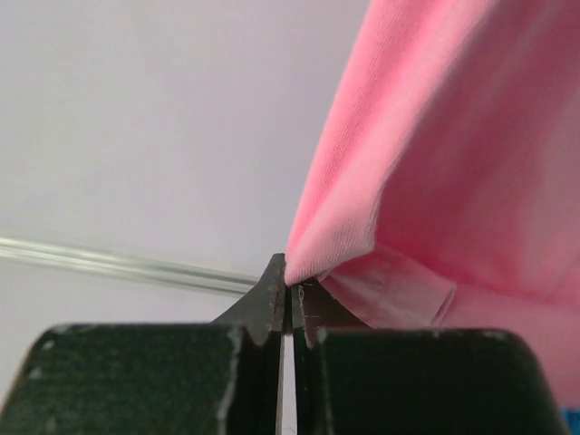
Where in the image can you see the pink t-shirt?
(453,163)

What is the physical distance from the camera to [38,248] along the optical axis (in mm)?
574

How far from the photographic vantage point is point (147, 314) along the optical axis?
0.642 meters

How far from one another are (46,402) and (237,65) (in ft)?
1.369

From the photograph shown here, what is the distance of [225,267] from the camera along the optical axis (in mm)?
601

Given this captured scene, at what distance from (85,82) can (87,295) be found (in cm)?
37.7

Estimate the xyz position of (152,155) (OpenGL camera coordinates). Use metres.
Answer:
(-0.188, 0.087, -0.473)

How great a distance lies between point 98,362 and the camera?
1.26 inches

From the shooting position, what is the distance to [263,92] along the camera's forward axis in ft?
1.371

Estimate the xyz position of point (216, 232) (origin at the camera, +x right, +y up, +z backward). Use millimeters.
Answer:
(-120, -19, -555)

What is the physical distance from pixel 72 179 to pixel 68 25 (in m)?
0.207

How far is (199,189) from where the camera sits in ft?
1.661

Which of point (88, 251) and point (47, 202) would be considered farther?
point (88, 251)

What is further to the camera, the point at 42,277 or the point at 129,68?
the point at 42,277

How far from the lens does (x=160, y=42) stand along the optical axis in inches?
15.15

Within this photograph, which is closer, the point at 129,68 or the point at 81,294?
the point at 129,68

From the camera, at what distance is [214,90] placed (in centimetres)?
41.7

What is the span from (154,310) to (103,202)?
22.3cm
